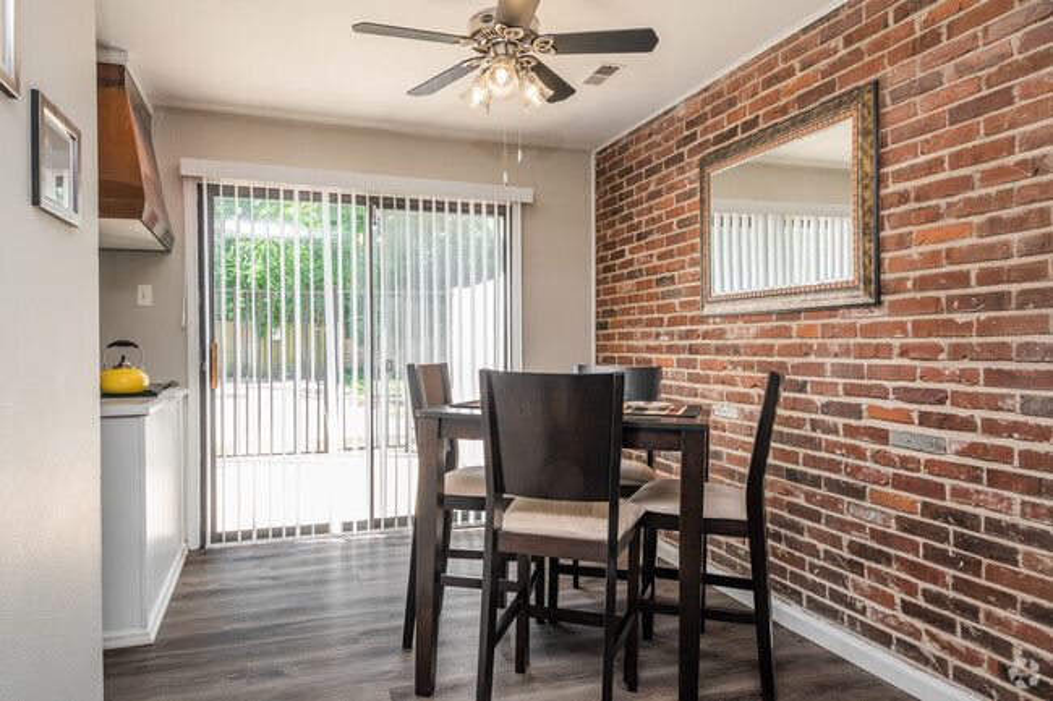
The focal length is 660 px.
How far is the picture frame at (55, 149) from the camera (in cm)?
156.5
